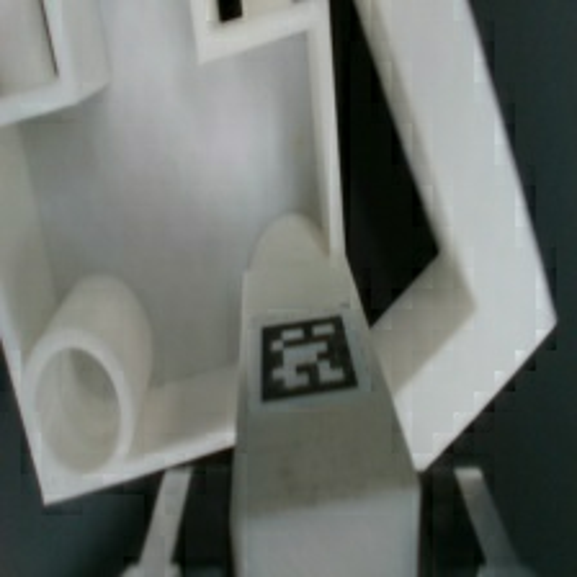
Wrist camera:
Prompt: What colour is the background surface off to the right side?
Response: Dark grey.

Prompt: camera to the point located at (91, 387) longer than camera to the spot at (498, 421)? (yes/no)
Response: no

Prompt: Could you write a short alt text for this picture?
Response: A pale bar with a square printed marker reaches over a white tray-like structure with a hollow cylinder in one corner.

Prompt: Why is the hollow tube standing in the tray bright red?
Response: It isn't red; it's white.

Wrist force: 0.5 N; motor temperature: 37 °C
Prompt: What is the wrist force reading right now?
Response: 0.5 N

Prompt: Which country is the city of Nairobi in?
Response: Nairobi is in Kenya.

